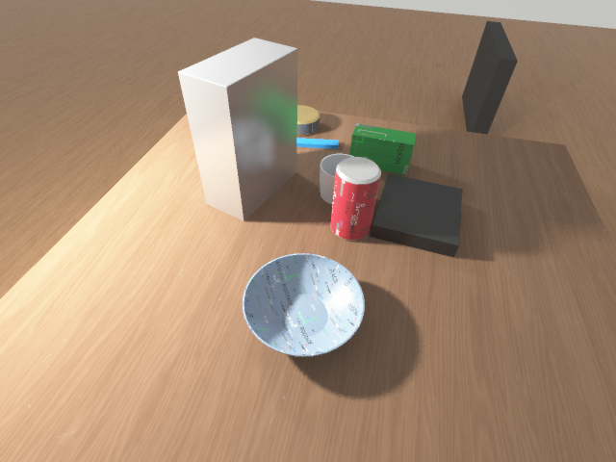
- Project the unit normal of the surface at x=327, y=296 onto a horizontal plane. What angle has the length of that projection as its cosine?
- 60 deg
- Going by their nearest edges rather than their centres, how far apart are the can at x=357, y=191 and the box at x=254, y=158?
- 5.0 inches
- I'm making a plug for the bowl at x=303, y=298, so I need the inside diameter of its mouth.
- 5.9 inches
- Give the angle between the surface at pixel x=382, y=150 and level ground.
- 90 deg
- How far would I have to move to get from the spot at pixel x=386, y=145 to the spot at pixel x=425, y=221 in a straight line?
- 7.3 inches
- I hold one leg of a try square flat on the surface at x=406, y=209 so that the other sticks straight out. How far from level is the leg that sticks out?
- 90 deg
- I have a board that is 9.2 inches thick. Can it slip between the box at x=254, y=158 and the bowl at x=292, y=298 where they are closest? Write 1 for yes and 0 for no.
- 0
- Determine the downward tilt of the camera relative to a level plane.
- 45 deg
